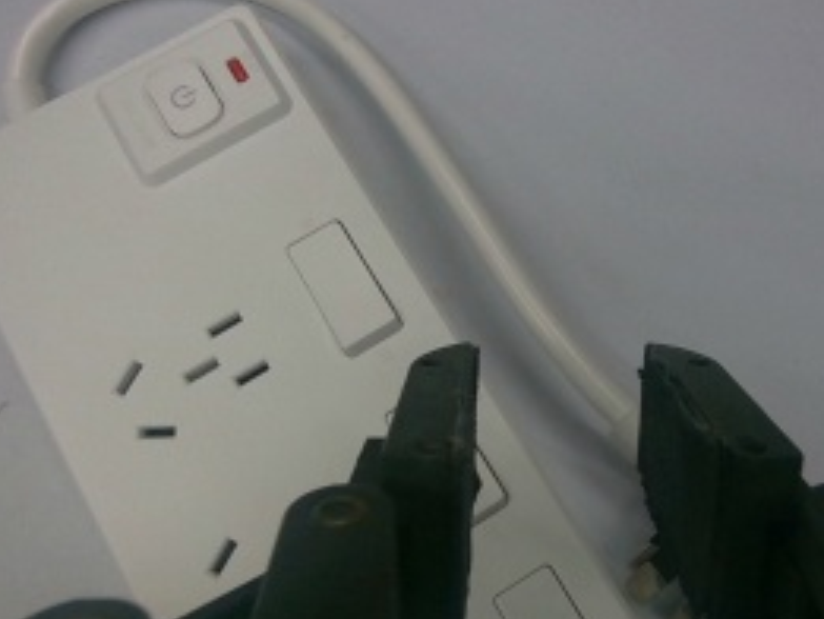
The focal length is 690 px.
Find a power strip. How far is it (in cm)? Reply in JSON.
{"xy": [206, 301], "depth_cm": 15.1}
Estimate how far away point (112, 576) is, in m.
0.163
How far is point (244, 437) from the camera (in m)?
0.145
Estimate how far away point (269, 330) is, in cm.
14.9
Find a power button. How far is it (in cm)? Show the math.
Location: (181, 90)
Edges: (157, 112), (211, 85)
Size in pixels = sqrt((211 - 157)**2 + (112 - 85)**2) = 60 px
True size ~ 1.4 cm
Depth = focal length * true size / size in pixels = 690 * 1.4 / 60 = 16.1 cm
